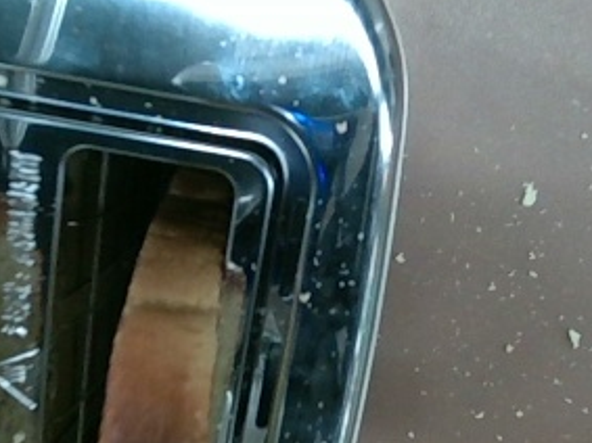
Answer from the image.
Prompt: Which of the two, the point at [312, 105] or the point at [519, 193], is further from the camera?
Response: The point at [519, 193].

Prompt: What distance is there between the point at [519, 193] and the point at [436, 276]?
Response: 0.048 m.

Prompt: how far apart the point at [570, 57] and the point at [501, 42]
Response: 0.027 m.

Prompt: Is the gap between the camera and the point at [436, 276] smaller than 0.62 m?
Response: Yes.

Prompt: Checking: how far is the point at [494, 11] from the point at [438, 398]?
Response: 0.163 m.

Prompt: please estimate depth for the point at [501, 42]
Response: 0.330 m.

